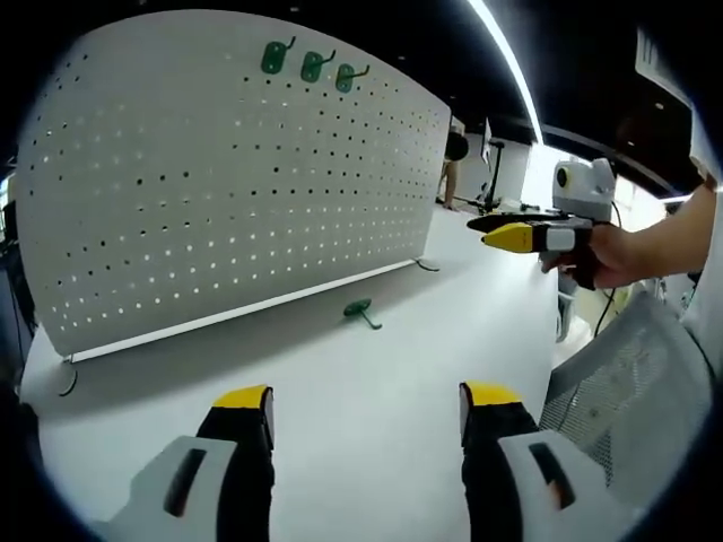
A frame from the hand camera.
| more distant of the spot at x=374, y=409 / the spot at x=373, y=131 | The spot at x=373, y=131. |
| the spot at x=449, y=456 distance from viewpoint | 15.1 centimetres. |
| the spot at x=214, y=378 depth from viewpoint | 18.5 centimetres. |
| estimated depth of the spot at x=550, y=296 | 49.6 centimetres. |
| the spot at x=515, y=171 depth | 419.4 centimetres. |
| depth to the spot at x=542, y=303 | 45.4 centimetres. |
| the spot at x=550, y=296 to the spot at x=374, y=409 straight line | 57.9 centimetres. |
